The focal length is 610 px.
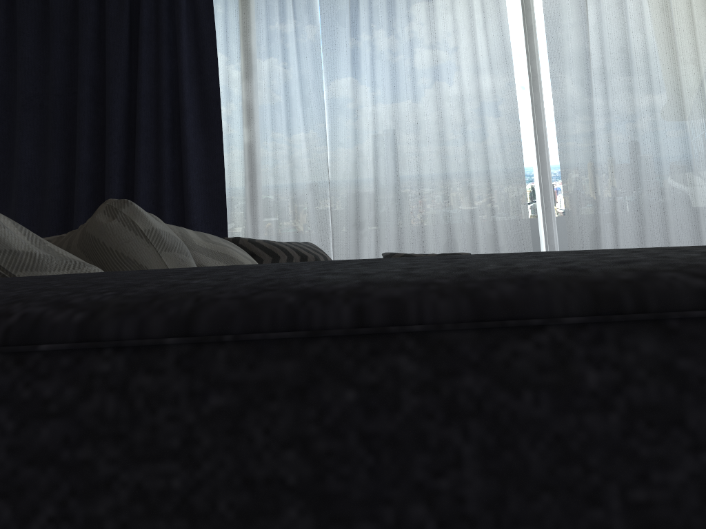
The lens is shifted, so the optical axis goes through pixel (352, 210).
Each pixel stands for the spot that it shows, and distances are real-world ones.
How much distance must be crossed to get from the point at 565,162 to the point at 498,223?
0.49 meters

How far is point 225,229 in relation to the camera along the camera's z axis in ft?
11.5

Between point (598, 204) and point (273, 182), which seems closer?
point (598, 204)

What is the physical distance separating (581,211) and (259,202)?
1808 mm

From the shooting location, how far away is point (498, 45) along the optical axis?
354 cm

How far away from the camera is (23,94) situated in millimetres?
3664

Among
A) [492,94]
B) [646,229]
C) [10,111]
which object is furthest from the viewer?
[10,111]

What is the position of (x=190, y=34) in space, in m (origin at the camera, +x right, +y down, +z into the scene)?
(-0.98, -1.06, 3.68)

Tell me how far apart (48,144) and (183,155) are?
2.73ft

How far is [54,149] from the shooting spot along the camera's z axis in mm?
3606

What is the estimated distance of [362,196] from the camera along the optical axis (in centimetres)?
347

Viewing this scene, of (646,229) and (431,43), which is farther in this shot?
(431,43)

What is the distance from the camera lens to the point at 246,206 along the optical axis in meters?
3.59

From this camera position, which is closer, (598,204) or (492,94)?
(598,204)

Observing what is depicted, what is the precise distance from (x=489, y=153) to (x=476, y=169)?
0.12m

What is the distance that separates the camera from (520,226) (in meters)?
3.39

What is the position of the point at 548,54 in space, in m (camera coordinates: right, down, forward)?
(1.11, -0.88, 3.45)

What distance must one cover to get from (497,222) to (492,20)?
47.1 inches

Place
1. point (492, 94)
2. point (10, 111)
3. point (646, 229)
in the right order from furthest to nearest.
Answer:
point (10, 111) → point (492, 94) → point (646, 229)

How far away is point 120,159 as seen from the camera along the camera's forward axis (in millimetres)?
3572

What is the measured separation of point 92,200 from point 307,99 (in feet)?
4.59

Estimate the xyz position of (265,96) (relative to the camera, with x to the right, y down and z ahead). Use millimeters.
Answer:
(-530, -688, 3670)

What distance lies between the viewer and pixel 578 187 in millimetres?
3370
